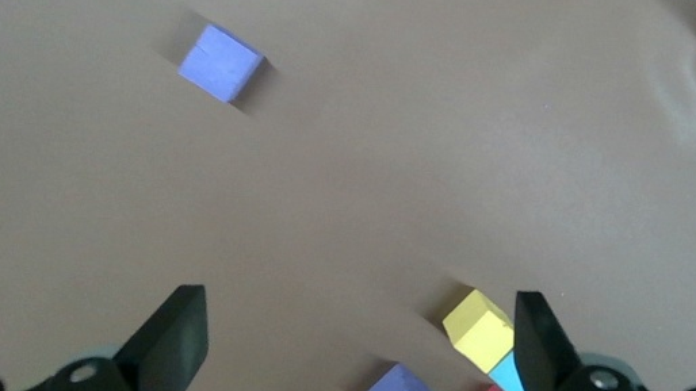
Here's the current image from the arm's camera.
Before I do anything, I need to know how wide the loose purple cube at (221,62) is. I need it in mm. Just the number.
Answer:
68
